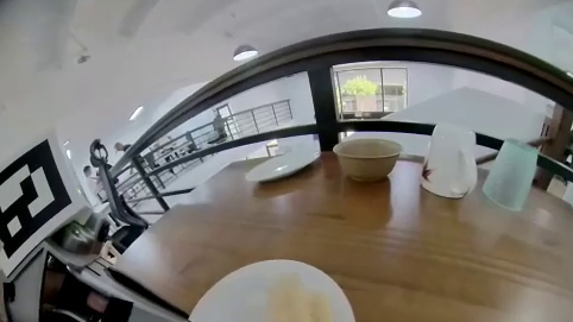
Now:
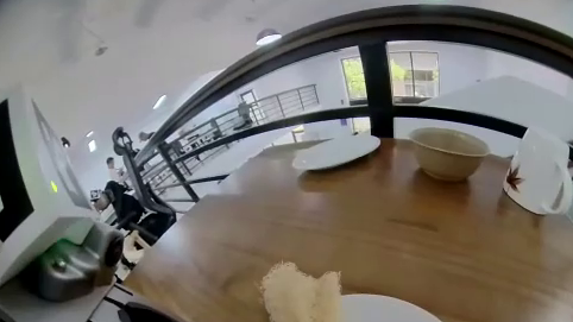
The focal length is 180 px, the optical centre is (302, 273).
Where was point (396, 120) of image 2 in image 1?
[340, 135]
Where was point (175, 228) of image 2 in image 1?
[146, 233]
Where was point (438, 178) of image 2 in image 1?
[361, 180]
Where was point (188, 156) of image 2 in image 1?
[162, 169]
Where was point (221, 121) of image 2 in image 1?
[196, 135]
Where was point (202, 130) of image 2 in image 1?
[177, 143]
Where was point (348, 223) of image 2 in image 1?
[276, 219]
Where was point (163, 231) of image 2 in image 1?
[132, 241]
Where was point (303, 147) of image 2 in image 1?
[259, 162]
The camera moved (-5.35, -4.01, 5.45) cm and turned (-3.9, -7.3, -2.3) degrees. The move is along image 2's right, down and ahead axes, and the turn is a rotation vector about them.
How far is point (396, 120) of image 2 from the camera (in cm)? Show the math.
Match in image 1: (340, 135)
Lens distortion: too large to triangulate
Estimated depth ≈ 32.6 cm
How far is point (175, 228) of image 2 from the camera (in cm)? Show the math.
Match in image 1: (146, 233)
Lens distortion: too large to triangulate
Estimated depth ≈ 33.8 cm
